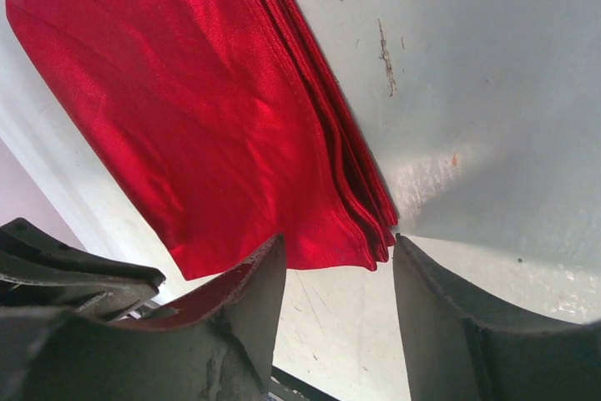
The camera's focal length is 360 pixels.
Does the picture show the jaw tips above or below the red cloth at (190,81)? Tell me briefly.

The jaw tips appear below the red cloth at (190,81) in the picture.

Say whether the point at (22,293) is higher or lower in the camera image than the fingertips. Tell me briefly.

The point at (22,293) is lower in the camera image.

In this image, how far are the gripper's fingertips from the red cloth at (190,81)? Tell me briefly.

11.5 cm in a straight line.

